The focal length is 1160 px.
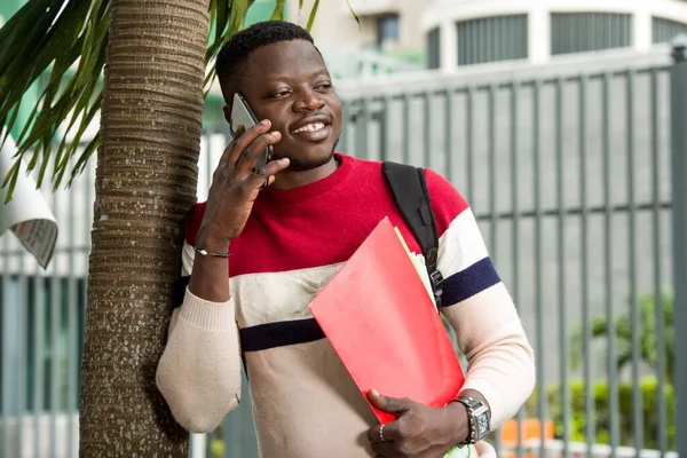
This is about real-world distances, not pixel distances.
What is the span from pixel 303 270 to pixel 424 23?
27.6 meters

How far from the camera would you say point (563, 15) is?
92.9 feet

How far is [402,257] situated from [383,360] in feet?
0.63

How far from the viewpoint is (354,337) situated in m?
2.05

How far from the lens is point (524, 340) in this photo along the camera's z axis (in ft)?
7.11

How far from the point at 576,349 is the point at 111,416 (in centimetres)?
1405

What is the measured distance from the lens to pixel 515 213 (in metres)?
5.93

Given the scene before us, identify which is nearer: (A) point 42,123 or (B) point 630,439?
(A) point 42,123

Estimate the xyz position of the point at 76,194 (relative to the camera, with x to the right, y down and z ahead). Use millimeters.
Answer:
(-1934, -253, 8414)

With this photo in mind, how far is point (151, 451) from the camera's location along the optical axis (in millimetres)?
2287

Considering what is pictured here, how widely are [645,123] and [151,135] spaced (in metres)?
10.8

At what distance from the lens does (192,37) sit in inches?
96.7

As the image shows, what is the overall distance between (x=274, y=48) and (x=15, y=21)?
0.97m

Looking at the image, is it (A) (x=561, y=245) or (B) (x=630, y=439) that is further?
(B) (x=630, y=439)

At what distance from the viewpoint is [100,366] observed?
7.55 ft

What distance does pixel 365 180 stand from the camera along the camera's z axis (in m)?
2.24

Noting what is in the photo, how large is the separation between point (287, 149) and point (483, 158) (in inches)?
364

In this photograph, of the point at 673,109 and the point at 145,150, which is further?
the point at 673,109

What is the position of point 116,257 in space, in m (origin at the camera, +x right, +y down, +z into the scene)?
(-0.46, 0.06, 2.33)

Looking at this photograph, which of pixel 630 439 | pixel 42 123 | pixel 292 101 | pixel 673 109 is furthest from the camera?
pixel 630 439

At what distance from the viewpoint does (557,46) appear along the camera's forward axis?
1120 inches

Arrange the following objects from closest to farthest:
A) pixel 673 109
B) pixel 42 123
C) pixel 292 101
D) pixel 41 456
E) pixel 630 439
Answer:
1. pixel 292 101
2. pixel 42 123
3. pixel 673 109
4. pixel 41 456
5. pixel 630 439

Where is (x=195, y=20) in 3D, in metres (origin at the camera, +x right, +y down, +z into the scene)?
(-0.31, -0.44, 2.47)
